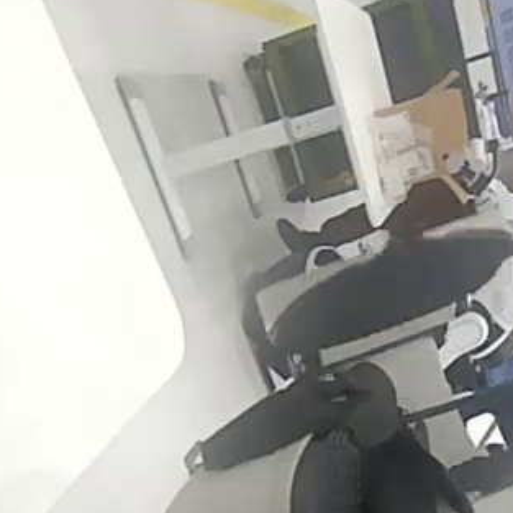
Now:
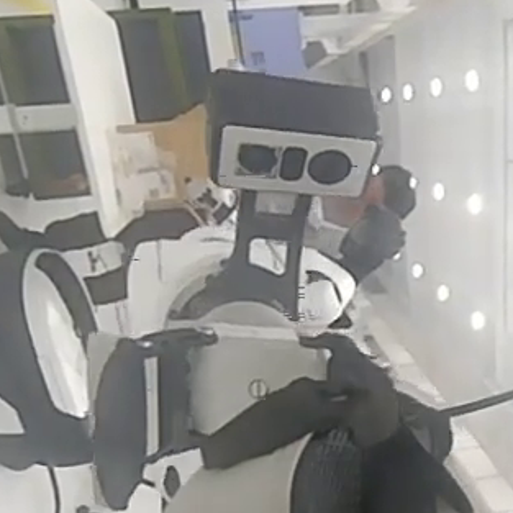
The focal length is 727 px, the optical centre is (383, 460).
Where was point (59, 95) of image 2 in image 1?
[325, 100]
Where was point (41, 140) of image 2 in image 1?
[313, 145]
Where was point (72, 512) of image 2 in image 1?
hidden
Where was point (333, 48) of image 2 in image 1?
out of view
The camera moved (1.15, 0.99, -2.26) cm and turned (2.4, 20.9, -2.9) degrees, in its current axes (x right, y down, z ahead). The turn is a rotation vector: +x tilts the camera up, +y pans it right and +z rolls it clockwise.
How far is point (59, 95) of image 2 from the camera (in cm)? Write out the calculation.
In image 1: (325, 100)
Lens distortion: small
Without the rotation = (325, 100) rotated by (-2.4, -20.9, 2.9) degrees = (61, 95)
Shift in x = 61 - 59 = 2 px, too small to triangulate
Depth ≈ 270.7 cm
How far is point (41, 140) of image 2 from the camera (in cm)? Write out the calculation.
In image 1: (313, 145)
Lens distortion: small
Without the rotation = (313, 145) rotated by (-2.4, -20.9, 2.9) degrees = (44, 139)
Shift in x = 44 - 41 = 3 px, too small to triangulate
Depth ≈ 272.6 cm
